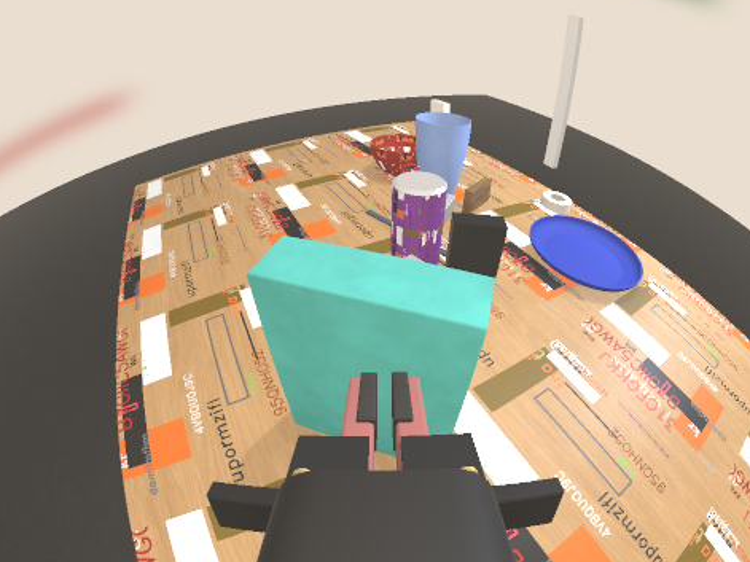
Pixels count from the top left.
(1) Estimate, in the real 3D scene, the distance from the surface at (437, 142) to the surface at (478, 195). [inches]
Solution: 4.6 in
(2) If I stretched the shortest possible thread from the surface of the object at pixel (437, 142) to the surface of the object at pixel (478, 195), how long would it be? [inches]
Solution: 1.3 in
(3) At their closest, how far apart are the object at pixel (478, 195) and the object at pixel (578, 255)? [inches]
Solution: 4.3 in
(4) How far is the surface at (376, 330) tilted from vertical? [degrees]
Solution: 0°
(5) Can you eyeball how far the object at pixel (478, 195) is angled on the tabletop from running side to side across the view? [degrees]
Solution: 50°
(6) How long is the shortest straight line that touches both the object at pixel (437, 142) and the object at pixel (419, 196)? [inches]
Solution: 5.8 in
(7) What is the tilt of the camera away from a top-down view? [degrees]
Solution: 51°
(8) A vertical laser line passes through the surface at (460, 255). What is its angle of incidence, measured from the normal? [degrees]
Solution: 90°
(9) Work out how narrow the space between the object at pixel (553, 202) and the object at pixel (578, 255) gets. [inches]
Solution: 2.0 in
